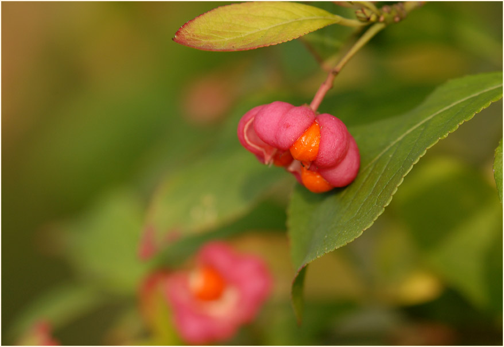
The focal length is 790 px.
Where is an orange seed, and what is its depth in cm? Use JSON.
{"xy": [307, 144], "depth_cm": 9.2}
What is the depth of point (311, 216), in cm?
10.4
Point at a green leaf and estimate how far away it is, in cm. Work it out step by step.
Location: (207, 196)
Edges: (144, 230), (280, 168)
Size in the image = √((280 − 144)² + (230 − 168)²) = 149 px
Real size ≈ 2.5 cm
Depth = focal length × real size ÷ size in the image = 790 × 2.5 ÷ 149 = 13.3 cm
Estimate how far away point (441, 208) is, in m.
0.132
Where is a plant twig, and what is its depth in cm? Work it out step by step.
Location: (343, 62)
Edges: (310, 107), (378, 23)
Size in the image = √((378 − 310)² + (107 − 23)²) = 108 px
Real size ≈ 1.3 cm
Depth = focal length × real size ÷ size in the image = 790 × 1.3 ÷ 108 = 9.5 cm
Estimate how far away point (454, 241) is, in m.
0.129
